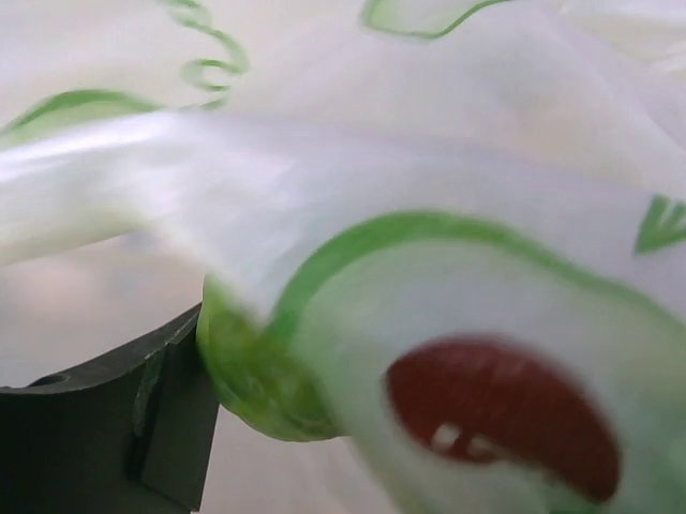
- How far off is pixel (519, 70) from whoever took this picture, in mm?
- The depth is 242 mm.
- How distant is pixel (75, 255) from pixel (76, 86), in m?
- Just about 0.110 m.
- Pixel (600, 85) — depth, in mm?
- It's roughly 239 mm from the lens.
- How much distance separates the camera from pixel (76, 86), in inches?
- It's roughly 10.5 in from the lens.
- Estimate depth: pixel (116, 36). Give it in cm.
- Roughly 25.8 cm.
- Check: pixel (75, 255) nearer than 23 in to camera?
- Yes
